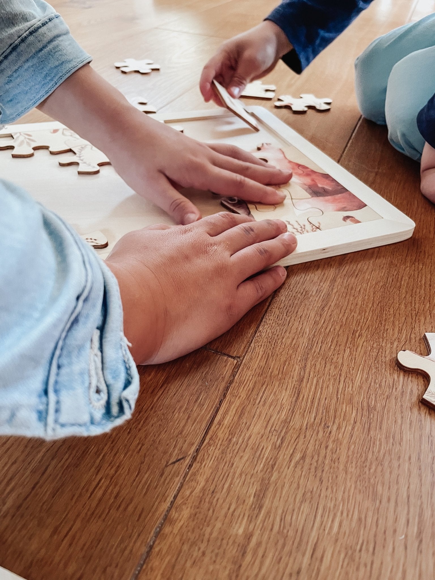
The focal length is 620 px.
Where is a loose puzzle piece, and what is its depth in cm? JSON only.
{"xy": [303, 102], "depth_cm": 67.3}
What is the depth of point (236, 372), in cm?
37.5
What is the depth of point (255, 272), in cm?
42.2
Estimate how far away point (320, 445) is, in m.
0.341
